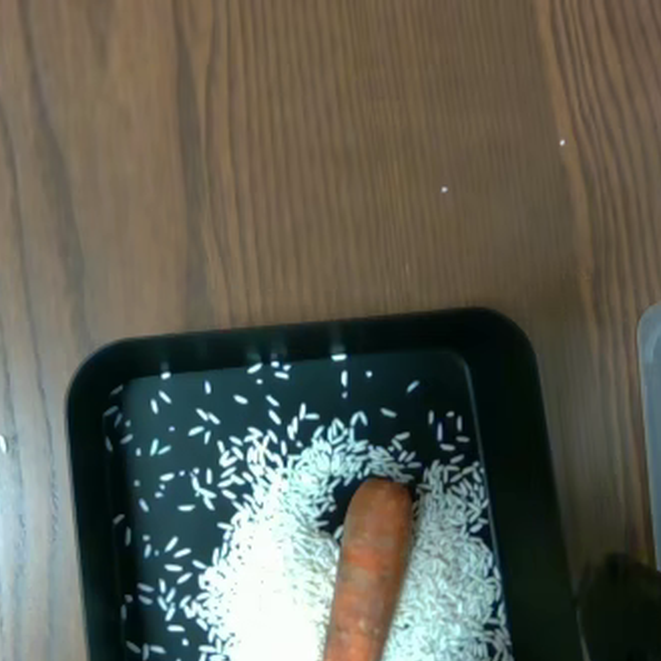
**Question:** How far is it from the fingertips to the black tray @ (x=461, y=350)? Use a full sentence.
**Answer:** From the fingertips, the distance to the black tray @ (x=461, y=350) comes to 22.5 centimeters.

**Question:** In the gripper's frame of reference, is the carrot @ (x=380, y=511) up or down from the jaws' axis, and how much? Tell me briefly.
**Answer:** You'd move 9.8 centimeters down.

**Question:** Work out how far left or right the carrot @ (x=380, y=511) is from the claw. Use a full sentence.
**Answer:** The left-right offset of the carrot @ (x=380, y=511) with respect to the end effector is 4.3 centimeters right.

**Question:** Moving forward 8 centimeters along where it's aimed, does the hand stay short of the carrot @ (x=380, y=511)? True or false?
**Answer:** true

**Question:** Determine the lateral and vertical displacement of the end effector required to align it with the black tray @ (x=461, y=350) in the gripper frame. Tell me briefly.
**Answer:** It's 8.5 centimeters right and 5.5 centimeters down.

